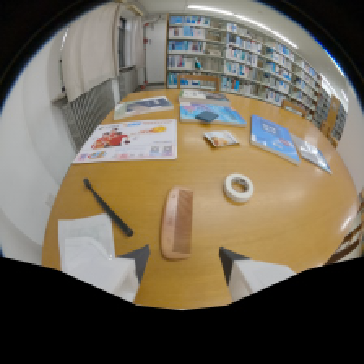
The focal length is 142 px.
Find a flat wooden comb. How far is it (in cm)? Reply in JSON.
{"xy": [176, 221], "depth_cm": 23.6}
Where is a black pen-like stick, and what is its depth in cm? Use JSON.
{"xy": [107, 208], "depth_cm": 24.2}
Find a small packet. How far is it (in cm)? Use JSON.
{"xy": [220, 139], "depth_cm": 39.3}
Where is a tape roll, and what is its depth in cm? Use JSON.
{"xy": [237, 187], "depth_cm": 29.1}
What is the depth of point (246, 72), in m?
1.718
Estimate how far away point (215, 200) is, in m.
0.269
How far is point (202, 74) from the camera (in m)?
1.939
